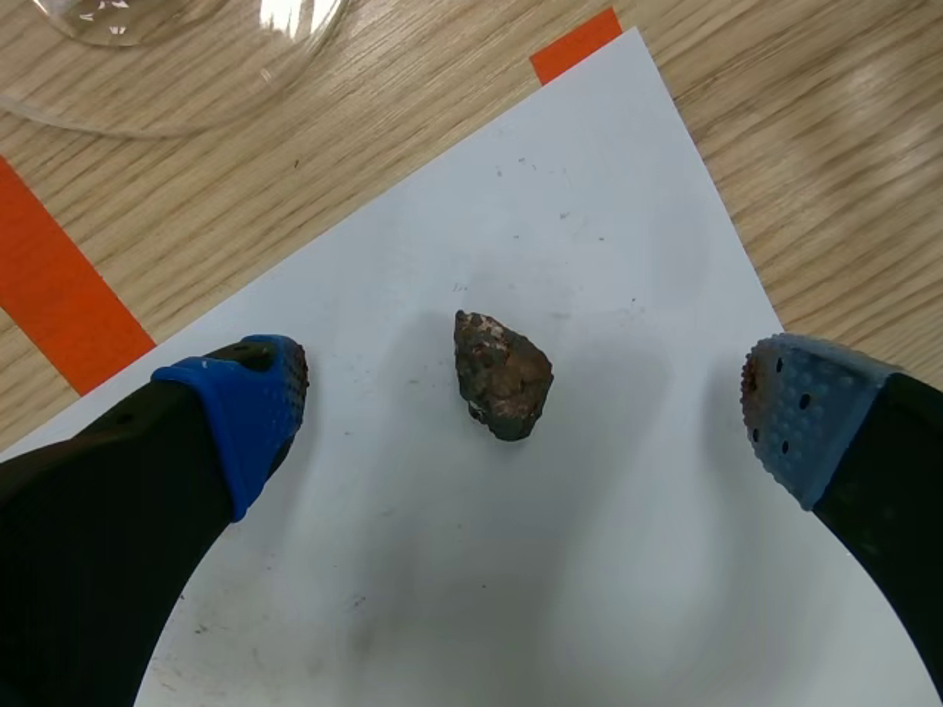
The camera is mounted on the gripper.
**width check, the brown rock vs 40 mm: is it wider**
No

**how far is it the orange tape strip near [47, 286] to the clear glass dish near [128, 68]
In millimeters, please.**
Somewhere around 46 mm.

